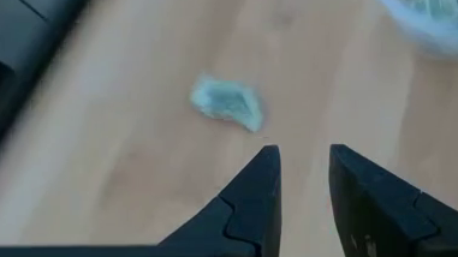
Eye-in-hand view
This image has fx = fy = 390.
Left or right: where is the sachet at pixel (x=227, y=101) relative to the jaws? left
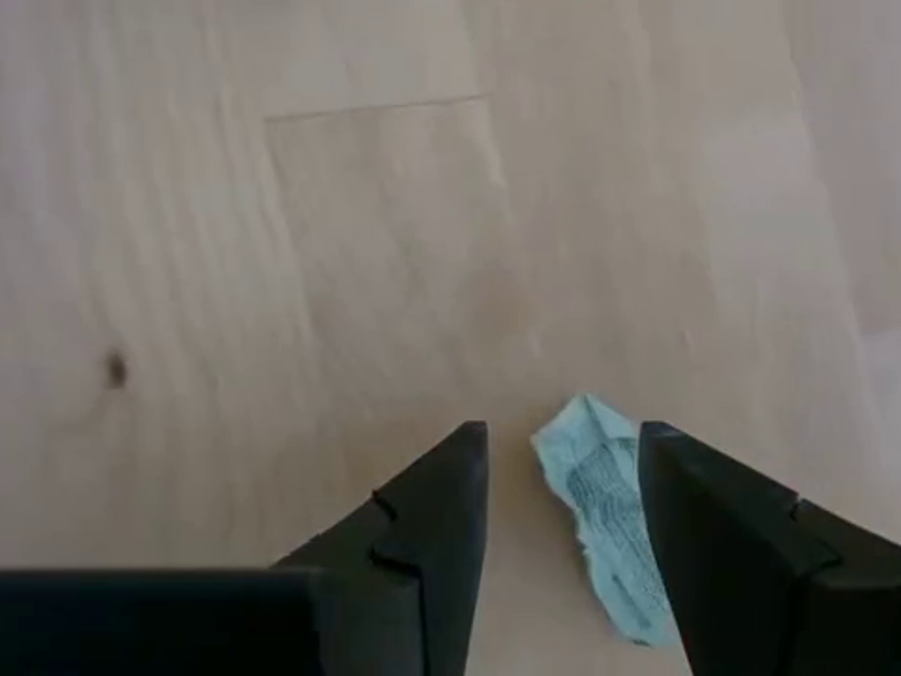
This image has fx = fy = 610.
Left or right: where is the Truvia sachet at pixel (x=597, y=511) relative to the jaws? right
